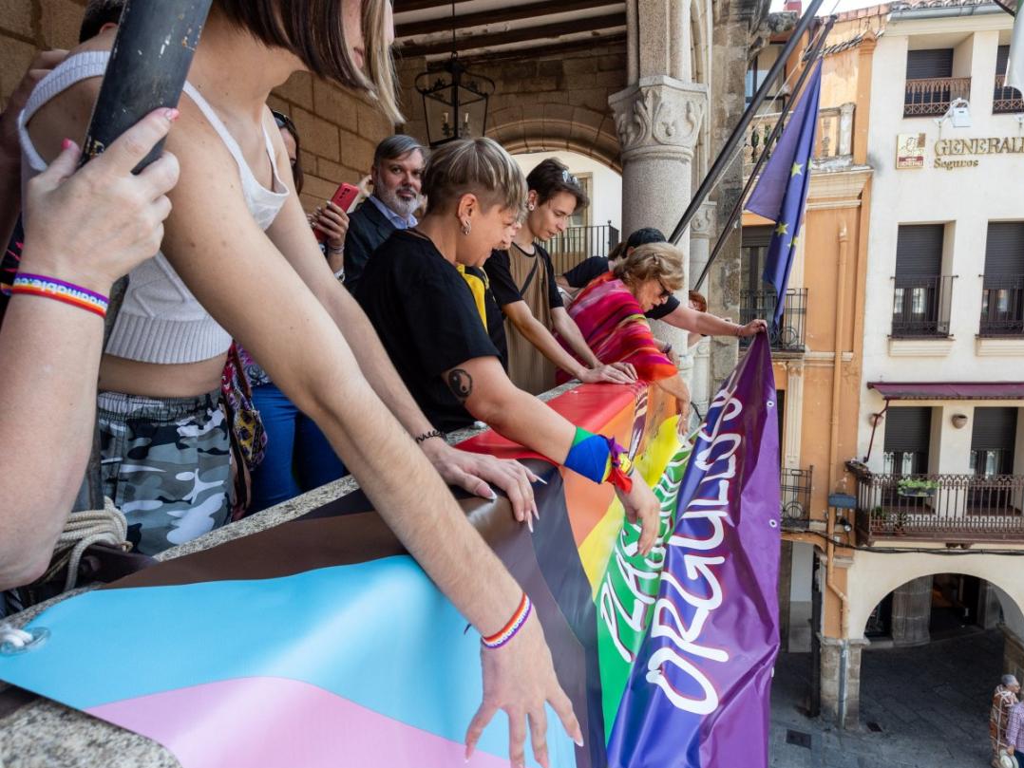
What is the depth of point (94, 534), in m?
0.819
